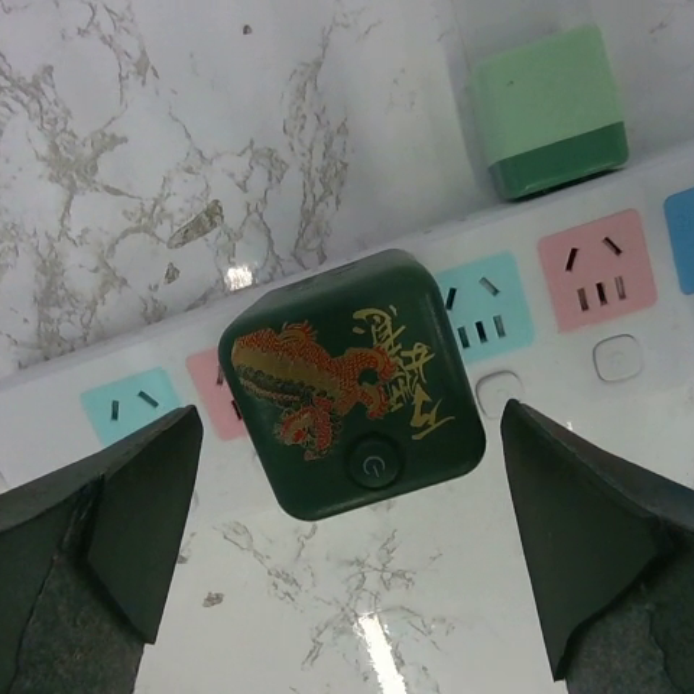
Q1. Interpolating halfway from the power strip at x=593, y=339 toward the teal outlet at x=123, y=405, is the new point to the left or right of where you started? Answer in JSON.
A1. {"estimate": "left"}

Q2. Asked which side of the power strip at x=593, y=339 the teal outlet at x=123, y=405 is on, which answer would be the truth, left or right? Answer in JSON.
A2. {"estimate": "left"}

